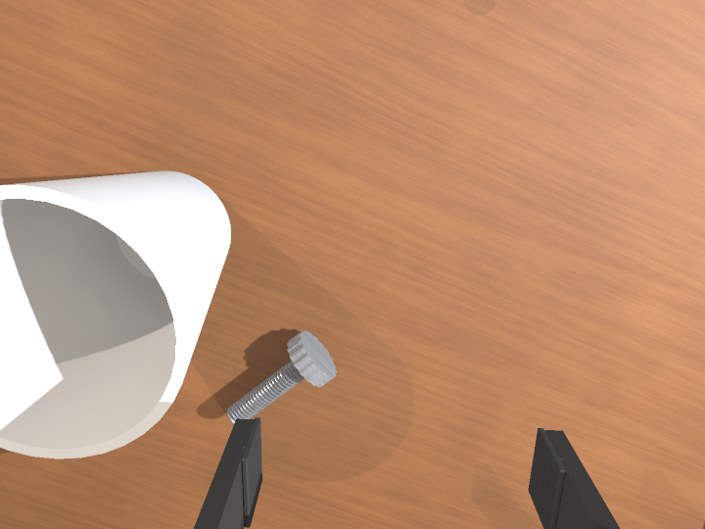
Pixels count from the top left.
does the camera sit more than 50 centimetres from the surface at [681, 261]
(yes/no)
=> No.
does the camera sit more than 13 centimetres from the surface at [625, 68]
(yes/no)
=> Yes.
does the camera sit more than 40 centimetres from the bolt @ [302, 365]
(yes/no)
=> No.
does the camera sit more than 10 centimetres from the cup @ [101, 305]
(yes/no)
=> Yes.
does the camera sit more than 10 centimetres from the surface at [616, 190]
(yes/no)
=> Yes.
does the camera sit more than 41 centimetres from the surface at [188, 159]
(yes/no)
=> No.
